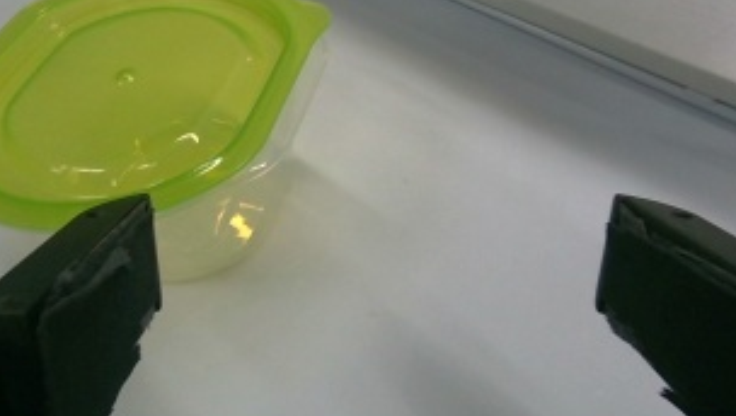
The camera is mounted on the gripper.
Question: Between the tub @ [122, 107] and the point at [509, 56], what's the distance? Roughly is fine.
Answer: ~154 mm

Question: How far into the scene is the tub @ [122, 107], counting from the camera? Roughly is fine.
Answer: ~153 mm

Question: Need depth of the point at [153, 107] from the camera. Roughly is fine.
Answer: ~153 mm

Question: Range to the point at [686, 388]? Roughly is fine.
Answer: ~79 mm

Question: Measure how much further back the point at [509, 56] is relative to the point at [61, 112]. Roughly is fine.
Answer: ~69 mm

Question: Tell me the distance from the viewpoint to the point at [371, 68]. Roughly is fine.
Answer: ~225 mm

Question: Compute the depth of the point at [49, 6] in camera coordinates. Roughly is fine.
Answer: ~173 mm

Question: What's the length of the vector from the point at [371, 68] to the point at [153, 107]? Roughly is fine.
Answer: ~102 mm

